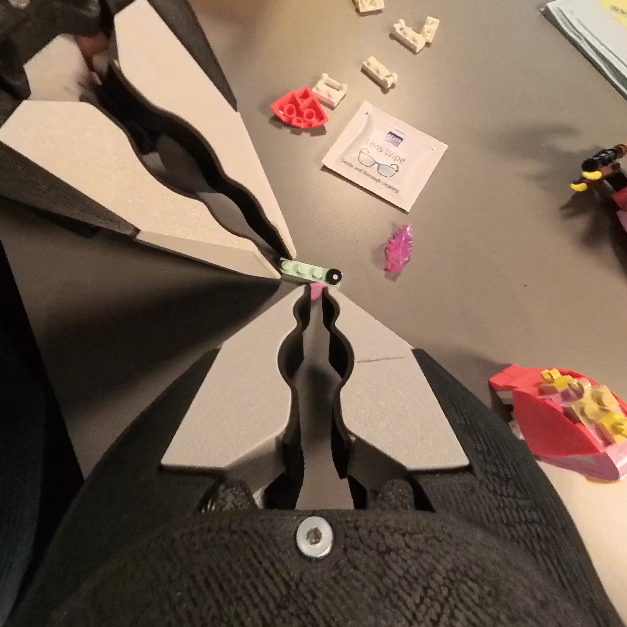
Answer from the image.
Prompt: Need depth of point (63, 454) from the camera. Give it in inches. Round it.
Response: The picture puts point (63, 454) at a depth of 8 in.

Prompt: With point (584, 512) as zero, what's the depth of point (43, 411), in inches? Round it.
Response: Point (43, 411) sits deeper in the scene than point (584, 512), by 3 in.

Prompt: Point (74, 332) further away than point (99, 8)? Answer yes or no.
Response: Yes

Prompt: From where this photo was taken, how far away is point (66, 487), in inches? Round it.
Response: The camera's distance to point (66, 487) comes out to 8 in.

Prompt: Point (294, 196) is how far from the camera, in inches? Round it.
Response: Measured from the camera, point (294, 196) is 7 in away.

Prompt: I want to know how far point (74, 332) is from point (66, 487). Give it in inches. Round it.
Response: The real-world distance between point (74, 332) and point (66, 487) is approximately 5 in.

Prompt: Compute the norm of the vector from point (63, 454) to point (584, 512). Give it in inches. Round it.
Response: The distance of point (63, 454) from point (584, 512) is about 12 in.

